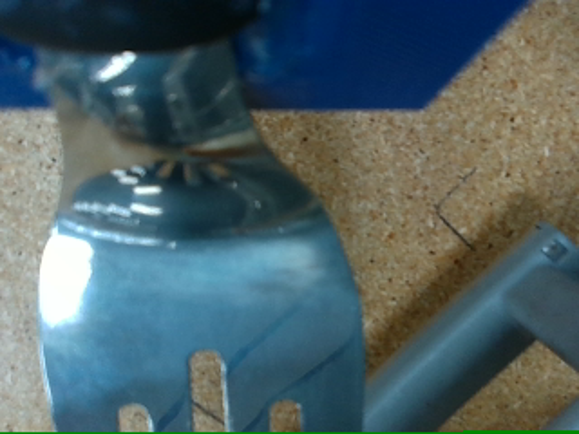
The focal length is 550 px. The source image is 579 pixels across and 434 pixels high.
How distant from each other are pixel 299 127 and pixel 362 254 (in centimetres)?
3.9

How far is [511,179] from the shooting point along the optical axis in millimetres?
149

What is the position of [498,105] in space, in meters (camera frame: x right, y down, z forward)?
(0.052, -0.028, 0.144)

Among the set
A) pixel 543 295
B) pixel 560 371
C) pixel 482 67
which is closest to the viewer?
pixel 543 295

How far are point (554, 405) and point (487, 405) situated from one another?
21mm

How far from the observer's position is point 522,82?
143mm

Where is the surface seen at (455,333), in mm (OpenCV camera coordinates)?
(37, 28, 131)

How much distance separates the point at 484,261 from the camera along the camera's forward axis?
15.5 centimetres

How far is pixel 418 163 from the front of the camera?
14.5cm

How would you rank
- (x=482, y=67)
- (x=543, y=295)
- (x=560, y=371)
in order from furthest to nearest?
(x=560, y=371) → (x=482, y=67) → (x=543, y=295)

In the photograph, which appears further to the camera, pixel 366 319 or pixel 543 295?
pixel 366 319

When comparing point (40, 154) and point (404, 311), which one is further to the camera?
point (404, 311)

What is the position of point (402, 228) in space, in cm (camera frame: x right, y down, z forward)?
(2.8, 0.4, 15.0)

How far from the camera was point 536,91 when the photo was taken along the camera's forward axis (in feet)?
0.471

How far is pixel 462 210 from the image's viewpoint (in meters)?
0.150

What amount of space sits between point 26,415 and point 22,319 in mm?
29

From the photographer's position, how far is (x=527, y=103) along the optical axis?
0.144 m

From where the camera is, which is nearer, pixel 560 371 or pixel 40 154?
pixel 40 154

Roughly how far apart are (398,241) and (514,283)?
0.034 m

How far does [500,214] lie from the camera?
15.1 centimetres

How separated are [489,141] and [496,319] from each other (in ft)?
0.153

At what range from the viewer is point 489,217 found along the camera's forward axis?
15.1 cm

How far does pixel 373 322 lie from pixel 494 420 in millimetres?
52
